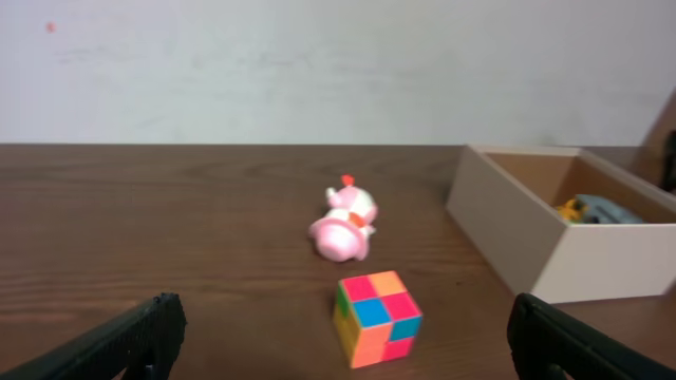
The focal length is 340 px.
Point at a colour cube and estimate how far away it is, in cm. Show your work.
Position in the image: (376, 311)
Edges: (368, 275), (387, 359)
Span in the image = sqrt((387 - 368)**2 + (359 - 275)**2) = 86 px
Physical span ~ 6.6 cm
Distance from the camera = focal length * physical span / span in the image = 340 * 6.6 / 86 = 26.1 cm
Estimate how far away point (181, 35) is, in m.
0.492
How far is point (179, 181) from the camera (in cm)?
47.2
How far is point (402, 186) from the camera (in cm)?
53.9
